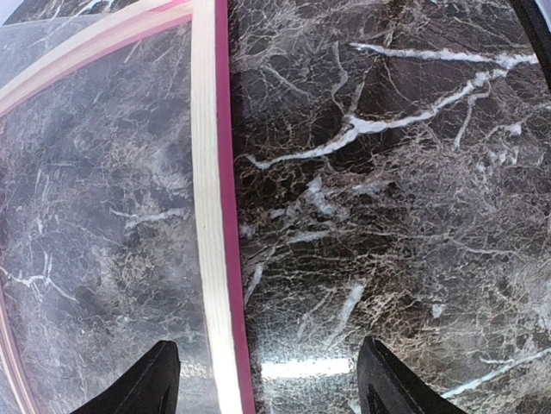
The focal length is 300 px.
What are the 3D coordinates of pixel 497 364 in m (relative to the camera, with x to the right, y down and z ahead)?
(0.133, 0.091, 0.118)

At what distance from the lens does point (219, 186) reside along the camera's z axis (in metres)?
0.15

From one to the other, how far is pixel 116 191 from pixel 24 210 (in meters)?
0.14

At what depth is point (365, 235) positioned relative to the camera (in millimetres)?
140

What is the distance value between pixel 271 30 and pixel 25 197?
0.26 meters

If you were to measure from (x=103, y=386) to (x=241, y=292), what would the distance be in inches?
6.73

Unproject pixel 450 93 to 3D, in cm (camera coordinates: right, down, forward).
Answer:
(9.5, -5.9, 12.6)

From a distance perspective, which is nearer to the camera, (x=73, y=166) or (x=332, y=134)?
(x=332, y=134)

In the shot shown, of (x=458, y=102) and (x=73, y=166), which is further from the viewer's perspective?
(x=73, y=166)

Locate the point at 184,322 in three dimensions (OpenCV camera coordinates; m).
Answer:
(-0.051, 0.071, 0.169)

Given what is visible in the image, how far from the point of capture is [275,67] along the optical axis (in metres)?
0.15

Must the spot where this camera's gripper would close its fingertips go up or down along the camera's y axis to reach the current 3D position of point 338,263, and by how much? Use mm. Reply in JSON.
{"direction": "up", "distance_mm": 24}

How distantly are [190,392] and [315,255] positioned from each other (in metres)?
0.13

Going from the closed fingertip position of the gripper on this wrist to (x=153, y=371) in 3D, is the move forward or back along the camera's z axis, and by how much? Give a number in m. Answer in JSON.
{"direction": "back", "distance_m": 0.019}

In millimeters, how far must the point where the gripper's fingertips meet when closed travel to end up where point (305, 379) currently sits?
76

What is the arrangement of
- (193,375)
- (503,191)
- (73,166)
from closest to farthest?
(503,191) → (193,375) → (73,166)

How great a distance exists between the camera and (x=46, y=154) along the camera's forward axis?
0.20m

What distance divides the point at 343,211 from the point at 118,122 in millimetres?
157

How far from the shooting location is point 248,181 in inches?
6.13

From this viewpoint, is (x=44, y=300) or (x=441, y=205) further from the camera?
(x=44, y=300)

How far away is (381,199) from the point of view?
0.14 metres

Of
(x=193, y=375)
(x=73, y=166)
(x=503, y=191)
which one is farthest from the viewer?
(x=73, y=166)

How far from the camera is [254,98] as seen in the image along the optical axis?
0.15m

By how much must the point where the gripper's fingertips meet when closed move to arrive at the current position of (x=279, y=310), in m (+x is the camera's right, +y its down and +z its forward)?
(0.006, 0.004, 0.059)

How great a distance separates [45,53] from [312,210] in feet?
0.98

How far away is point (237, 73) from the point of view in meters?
0.16

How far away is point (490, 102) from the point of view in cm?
11.9
